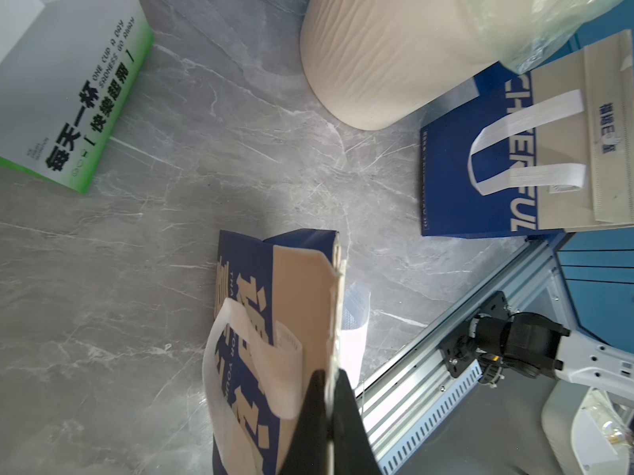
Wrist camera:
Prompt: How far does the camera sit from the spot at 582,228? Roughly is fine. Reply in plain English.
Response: The range from the camera to the spot at 582,228 is 29 centimeters.

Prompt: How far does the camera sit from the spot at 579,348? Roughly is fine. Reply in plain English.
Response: The range from the camera to the spot at 579,348 is 35 centimeters.

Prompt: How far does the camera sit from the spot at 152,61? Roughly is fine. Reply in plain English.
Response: The range from the camera to the spot at 152,61 is 34 centimeters.

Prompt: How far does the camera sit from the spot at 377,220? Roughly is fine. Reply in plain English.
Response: The range from the camera to the spot at 377,220 is 46 centimeters.

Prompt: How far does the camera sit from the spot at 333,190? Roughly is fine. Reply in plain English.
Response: The range from the camera to the spot at 333,190 is 43 centimeters.

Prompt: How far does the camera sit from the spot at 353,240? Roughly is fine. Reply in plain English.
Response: The range from the camera to the spot at 353,240 is 44 centimeters.

